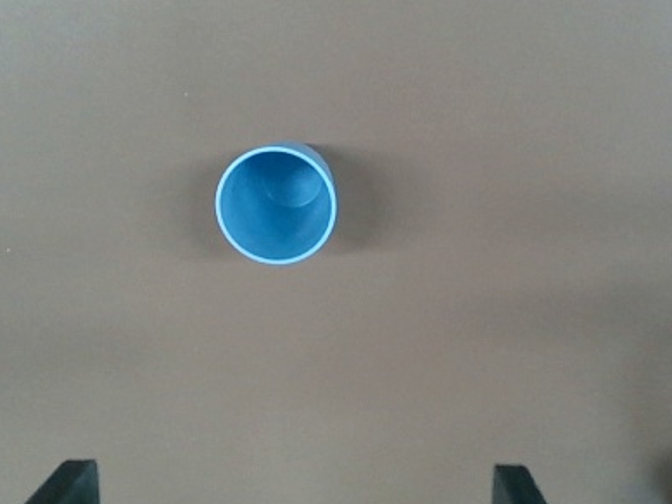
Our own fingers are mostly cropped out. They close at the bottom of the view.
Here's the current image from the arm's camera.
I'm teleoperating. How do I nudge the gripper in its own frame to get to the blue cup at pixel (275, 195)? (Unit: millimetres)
left: 42 mm, up: 49 mm, forward: 381 mm
